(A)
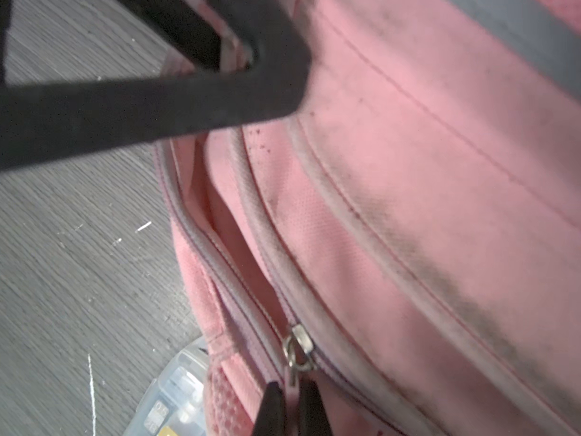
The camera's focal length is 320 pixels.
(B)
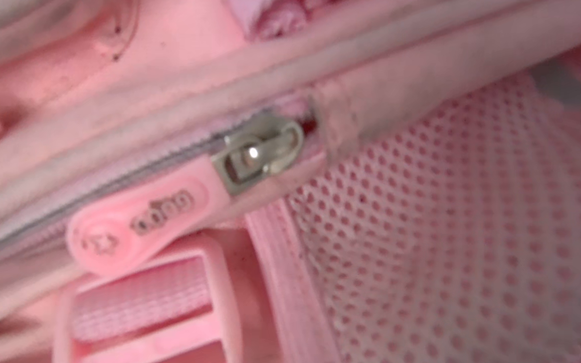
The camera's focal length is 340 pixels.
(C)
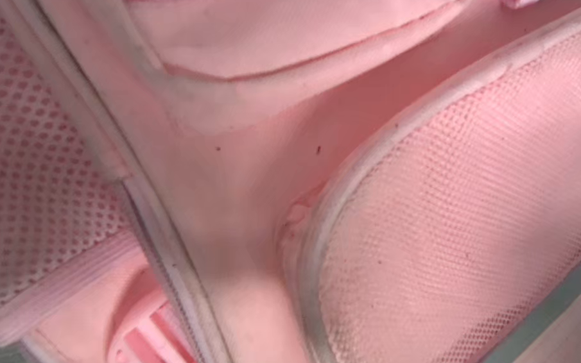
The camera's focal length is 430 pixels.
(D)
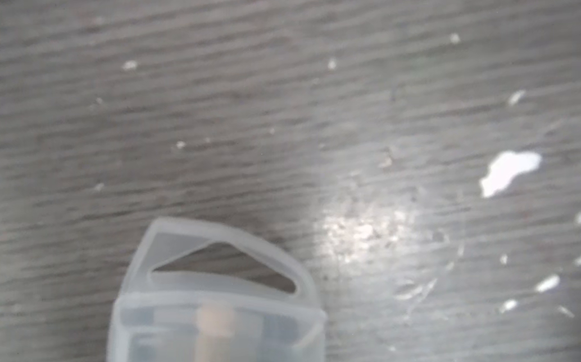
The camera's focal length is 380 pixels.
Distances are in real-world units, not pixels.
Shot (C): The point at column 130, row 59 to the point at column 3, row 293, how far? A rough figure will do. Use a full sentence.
Going straight from the point at column 130, row 59 to the point at column 3, row 293 covers 3 inches.
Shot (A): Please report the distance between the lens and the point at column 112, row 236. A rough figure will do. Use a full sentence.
Seen from the camera, the point at column 112, row 236 lies at a depth of 7 inches.
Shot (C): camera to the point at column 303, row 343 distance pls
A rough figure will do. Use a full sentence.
The z-distance from the camera to the point at column 303, row 343 is 5 inches.
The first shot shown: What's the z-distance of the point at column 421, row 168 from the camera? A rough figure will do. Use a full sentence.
The depth of the point at column 421, row 168 is 3 inches.
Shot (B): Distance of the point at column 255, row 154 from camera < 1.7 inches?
no
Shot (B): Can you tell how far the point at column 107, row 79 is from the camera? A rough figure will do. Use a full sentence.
The depth at the point at column 107, row 79 is 2 inches.
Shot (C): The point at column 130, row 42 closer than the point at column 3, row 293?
yes
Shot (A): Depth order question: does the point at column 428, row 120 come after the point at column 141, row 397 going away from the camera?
no
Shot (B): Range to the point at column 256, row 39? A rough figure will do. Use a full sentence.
The picture puts the point at column 256, row 39 at a depth of 2 inches.
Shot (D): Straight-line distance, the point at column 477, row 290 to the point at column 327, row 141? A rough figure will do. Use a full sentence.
Measured in 3D, the distance from the point at column 477, row 290 to the point at column 327, row 141 is 2 inches.
